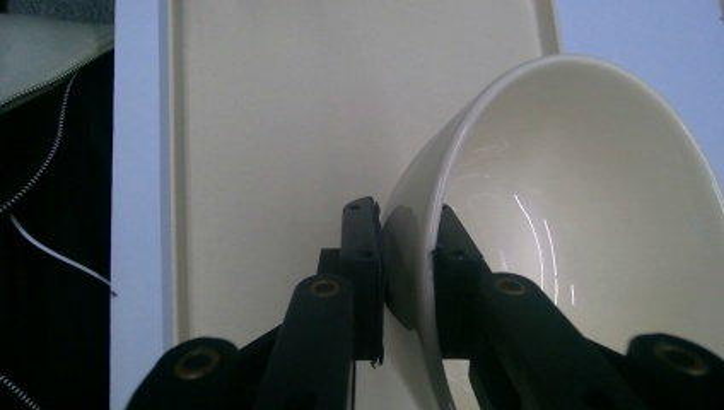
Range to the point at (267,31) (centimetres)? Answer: 23.6 cm
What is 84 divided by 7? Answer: It is 12
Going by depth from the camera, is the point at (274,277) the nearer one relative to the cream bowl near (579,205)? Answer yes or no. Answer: no
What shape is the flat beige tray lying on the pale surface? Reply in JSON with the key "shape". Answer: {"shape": "rectangular"}
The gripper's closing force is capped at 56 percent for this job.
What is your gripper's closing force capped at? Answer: 56 percent
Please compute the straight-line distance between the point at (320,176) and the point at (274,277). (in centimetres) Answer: 6.6 cm
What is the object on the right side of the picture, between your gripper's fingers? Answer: It is a glossy cream bowl, held by its rim.
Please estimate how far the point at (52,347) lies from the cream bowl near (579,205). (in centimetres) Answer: 27.7 cm
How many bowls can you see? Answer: There is one bowl.
